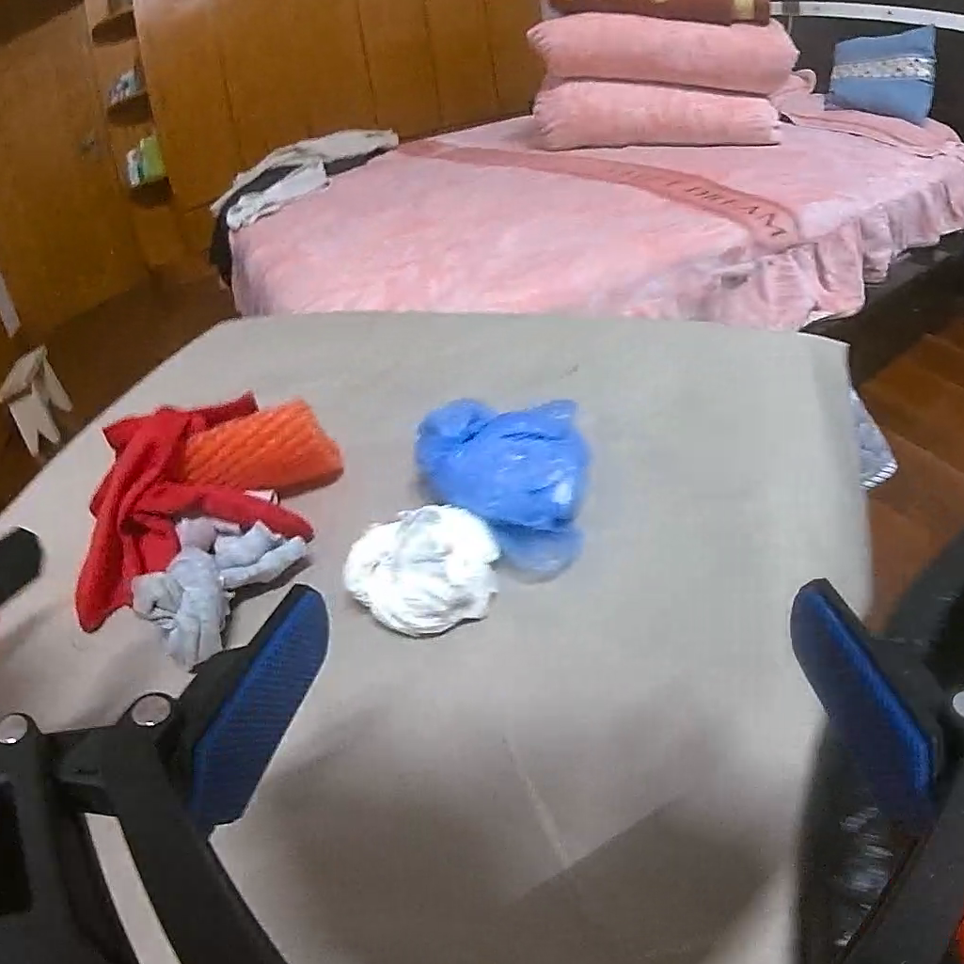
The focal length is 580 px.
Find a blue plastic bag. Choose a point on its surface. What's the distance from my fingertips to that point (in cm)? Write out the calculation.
Where the fingertips would meet: pixel (563, 581), depth ≈ 12.9 cm
Blue plastic bag: pixel (519, 469), depth ≈ 24.2 cm
Forward = object depth − fingertip depth = 24.2 − 12.9 = 11.3 cm
Right of the fingertips ≈ -1.8 cm
Down from the fingertips ≈ -1.7 cm
Distance = √(forward² + right² + down²) = √(11.3² + (-1.8)² + (-1.7)²) = 11.6 cm
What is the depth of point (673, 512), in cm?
25.8
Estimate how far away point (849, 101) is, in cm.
147.2
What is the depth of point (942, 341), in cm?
126.9
